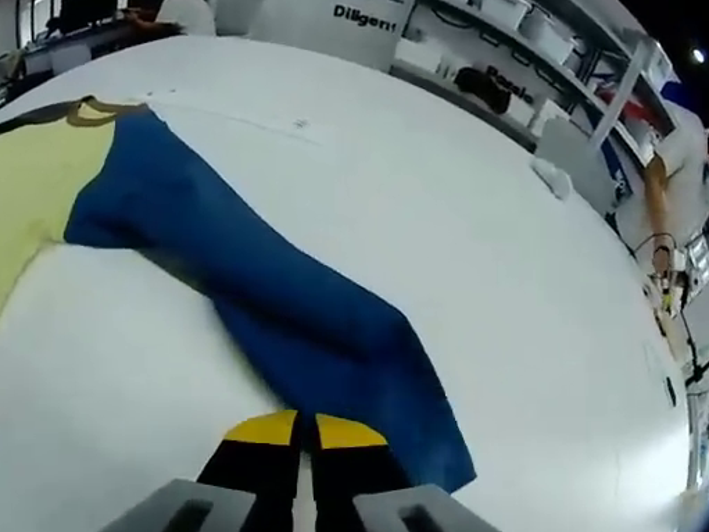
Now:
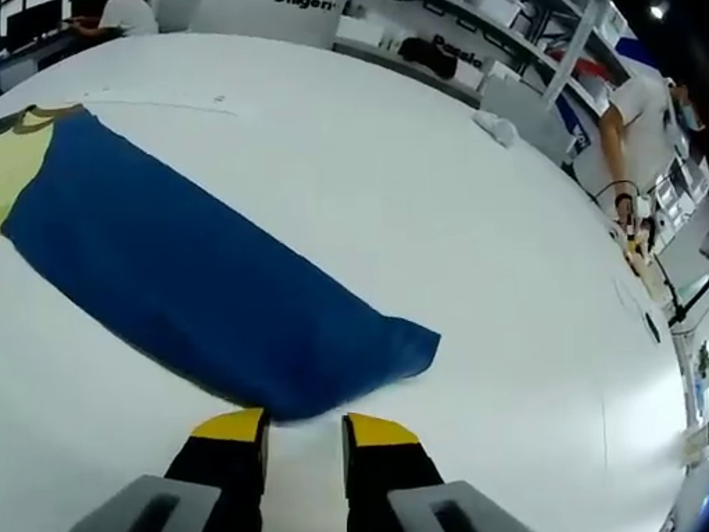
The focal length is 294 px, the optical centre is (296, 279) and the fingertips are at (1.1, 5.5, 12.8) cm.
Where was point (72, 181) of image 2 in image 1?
[136, 188]
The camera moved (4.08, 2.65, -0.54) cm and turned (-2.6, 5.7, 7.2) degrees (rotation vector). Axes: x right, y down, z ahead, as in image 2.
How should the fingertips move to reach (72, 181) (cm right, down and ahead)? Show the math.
In image 1: (136, 188)
Lens distortion: too large to triangulate
Depth: about 17.4 cm
Right of the camera: about -17.8 cm
Down from the camera: about -7.9 cm
From the fingertips = (right, down, depth) - fingertips = (-17.8, -7.9, 17.4) - (1.1, 5.5, 12.8) = (-18.9, -13.4, 4.6) cm
Would closing now pinch that exact spot? no
